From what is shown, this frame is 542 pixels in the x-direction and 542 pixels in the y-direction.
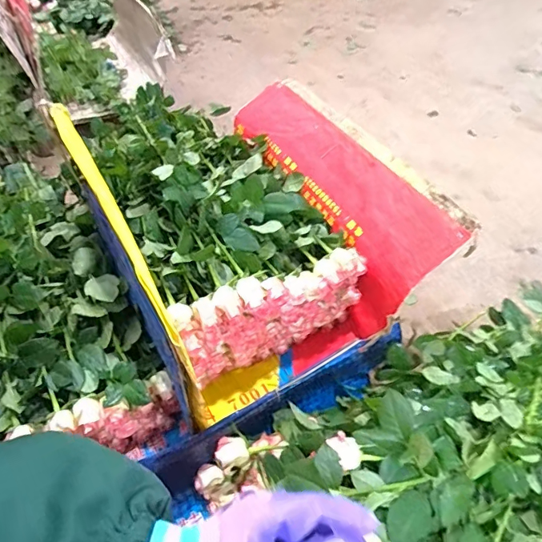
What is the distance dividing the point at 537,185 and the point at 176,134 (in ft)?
3.996

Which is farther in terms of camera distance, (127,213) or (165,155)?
(165,155)

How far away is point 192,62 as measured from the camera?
6.071 ft

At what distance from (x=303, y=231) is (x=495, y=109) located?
1.457 metres

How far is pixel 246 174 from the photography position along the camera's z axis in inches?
39.93

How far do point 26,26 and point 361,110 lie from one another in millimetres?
1192

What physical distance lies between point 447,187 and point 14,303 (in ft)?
4.285

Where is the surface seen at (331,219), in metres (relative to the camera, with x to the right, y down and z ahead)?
(0.125, -0.107, 0.956)

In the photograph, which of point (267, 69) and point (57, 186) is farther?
point (267, 69)

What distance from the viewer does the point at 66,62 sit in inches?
53.78

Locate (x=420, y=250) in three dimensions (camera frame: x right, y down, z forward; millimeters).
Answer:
(266, -36, 831)

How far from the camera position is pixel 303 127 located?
41.22 inches

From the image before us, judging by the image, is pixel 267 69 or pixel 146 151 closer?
pixel 146 151

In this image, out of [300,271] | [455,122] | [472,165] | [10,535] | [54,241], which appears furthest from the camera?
[455,122]

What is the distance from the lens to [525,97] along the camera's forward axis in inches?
80.62

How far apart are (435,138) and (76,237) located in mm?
1406

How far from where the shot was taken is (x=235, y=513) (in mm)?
343

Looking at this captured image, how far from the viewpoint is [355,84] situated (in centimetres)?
195.4

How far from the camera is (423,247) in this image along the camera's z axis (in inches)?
32.63

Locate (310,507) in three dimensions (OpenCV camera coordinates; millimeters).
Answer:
(29, 175, 339)

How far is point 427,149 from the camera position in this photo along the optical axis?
1.716 m

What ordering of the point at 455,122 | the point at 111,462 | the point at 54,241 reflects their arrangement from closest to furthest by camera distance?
1. the point at 111,462
2. the point at 54,241
3. the point at 455,122

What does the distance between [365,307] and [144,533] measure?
2.141ft
